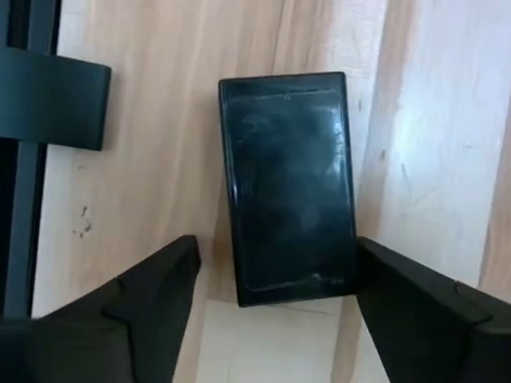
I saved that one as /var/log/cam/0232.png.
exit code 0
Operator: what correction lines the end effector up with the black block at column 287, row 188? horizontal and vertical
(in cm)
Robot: Translate 0.1 centimeters right and 2.5 centimeters up.
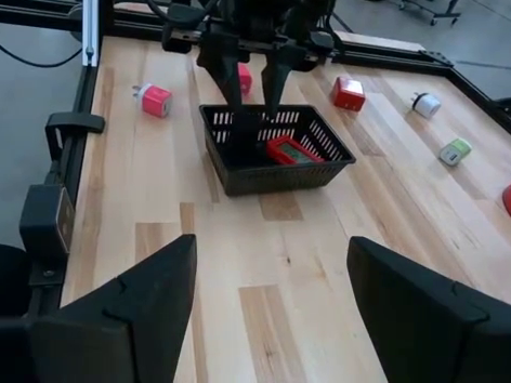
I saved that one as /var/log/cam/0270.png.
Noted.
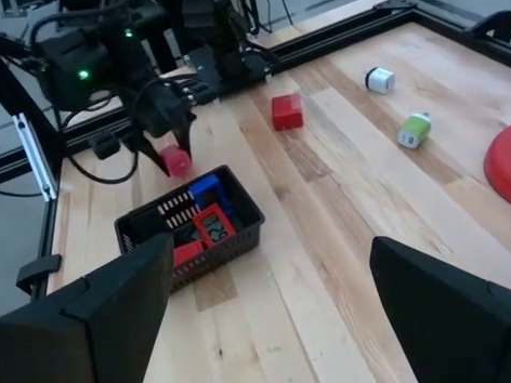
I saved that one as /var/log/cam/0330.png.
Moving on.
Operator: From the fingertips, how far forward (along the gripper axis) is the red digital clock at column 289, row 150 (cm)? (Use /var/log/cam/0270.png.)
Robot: 31.4 centimeters in the pointing direction.
